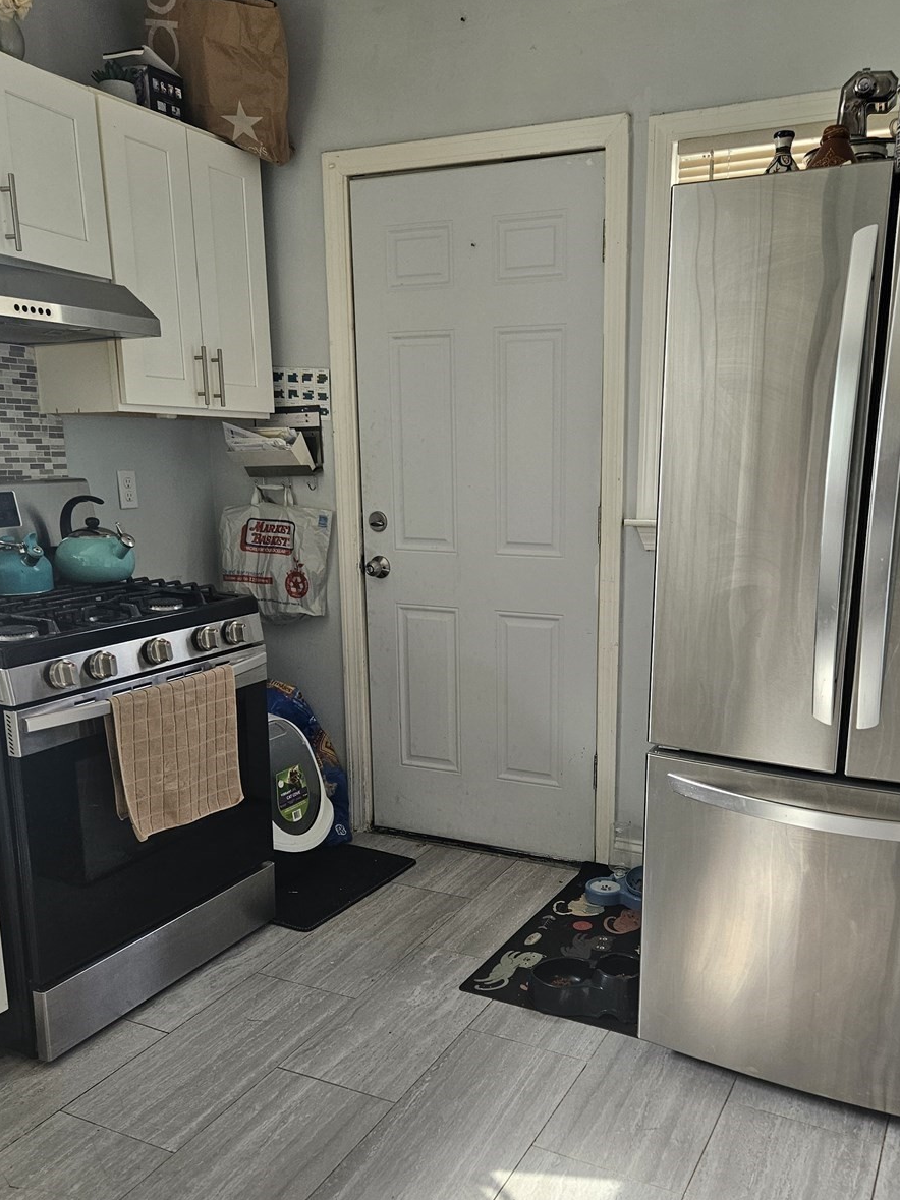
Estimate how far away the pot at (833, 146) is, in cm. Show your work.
Opposite edges: (806, 159), (855, 158)
Physical span ≈ 8.7 cm
Apparent span = √((855 − 806)² + (159 − 158)²) = 49 px
Focal length ≈ 1040 px
Distance from the camera = focal length × physical span / apparent span = 1040 × 8.7 / 49 = 184.7 cm
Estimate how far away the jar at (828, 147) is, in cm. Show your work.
Opposite edges: (806, 159), (855, 159)
Physical span ≈ 8.7 cm
Apparent span = 855 − 806 = 49 px
Distance from the camera = focal length × physical span / apparent span = 1040 × 8.7 / 49 = 184.7 cm
